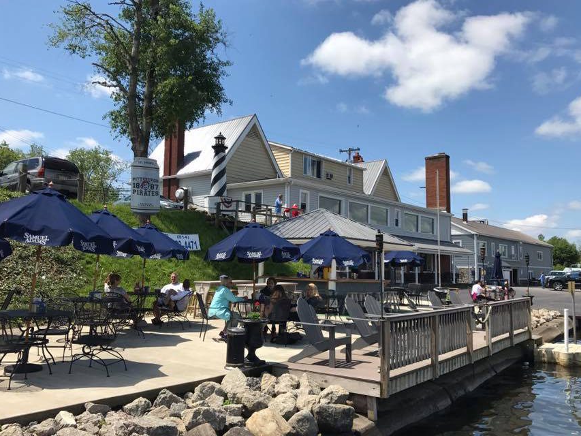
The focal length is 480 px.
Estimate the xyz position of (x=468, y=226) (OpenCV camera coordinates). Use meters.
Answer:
(19.15, 0.92, 51.62)

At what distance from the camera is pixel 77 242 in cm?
741

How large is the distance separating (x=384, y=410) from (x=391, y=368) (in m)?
0.96

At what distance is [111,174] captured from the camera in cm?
6186

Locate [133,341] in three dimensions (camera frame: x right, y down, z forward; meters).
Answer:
(-3.30, 2.60, 10.13)

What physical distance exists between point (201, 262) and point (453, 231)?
38139 mm

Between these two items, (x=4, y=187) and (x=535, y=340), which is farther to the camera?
(x=4, y=187)

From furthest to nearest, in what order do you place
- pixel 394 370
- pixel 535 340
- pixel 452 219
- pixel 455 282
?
pixel 452 219 → pixel 455 282 → pixel 535 340 → pixel 394 370

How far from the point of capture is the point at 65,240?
7.06 m

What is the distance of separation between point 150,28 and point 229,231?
10.7 m

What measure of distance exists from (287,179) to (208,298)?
40.8 feet

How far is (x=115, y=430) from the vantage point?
5.04 meters

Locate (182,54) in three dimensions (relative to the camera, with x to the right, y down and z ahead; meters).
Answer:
(-5.32, -8.04, 23.68)

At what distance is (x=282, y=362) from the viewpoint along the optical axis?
8.55m

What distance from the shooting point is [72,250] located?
52.9ft

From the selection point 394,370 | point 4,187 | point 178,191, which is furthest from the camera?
point 178,191

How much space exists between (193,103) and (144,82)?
3.94m

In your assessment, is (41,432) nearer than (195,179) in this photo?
Yes

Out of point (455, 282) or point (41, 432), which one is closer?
point (41, 432)

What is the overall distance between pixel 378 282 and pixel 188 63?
1439 centimetres

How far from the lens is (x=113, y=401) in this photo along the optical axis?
597 cm

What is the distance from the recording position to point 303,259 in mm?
12655

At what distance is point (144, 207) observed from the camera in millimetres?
19506
